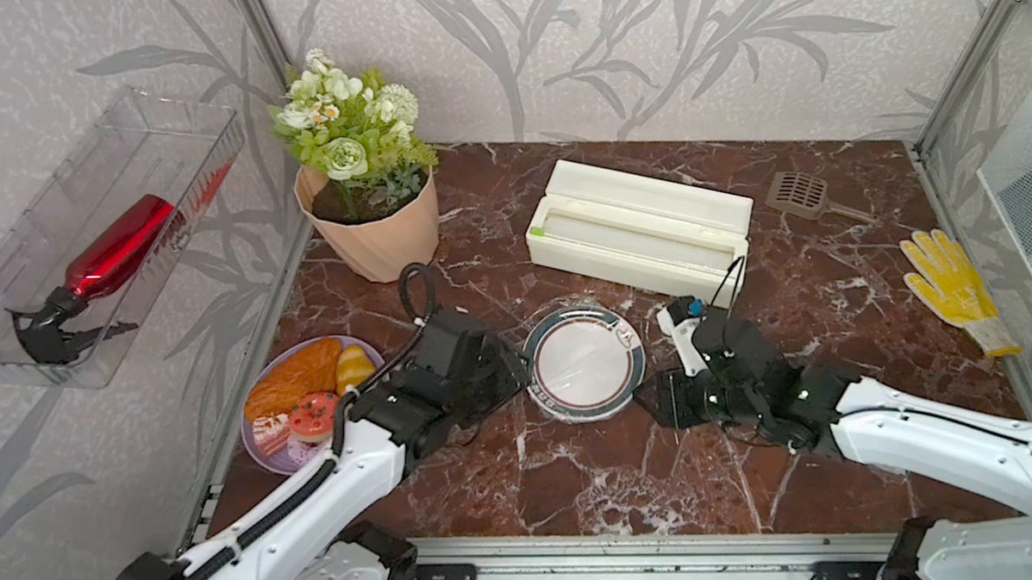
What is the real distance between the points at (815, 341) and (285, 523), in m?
0.753
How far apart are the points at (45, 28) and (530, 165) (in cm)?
71.9
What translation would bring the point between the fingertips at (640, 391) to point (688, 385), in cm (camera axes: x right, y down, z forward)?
5.0, -3.3, -8.5
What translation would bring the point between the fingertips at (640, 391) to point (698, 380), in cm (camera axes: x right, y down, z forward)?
6.0, -4.1, -9.3
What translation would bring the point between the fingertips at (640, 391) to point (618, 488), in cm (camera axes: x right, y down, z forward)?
-2.7, 13.2, 1.7
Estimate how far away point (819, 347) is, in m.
0.967
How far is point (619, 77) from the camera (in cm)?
115.7
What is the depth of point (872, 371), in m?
0.941
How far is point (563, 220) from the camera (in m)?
1.042
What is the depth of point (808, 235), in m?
1.103
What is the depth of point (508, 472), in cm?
84.9
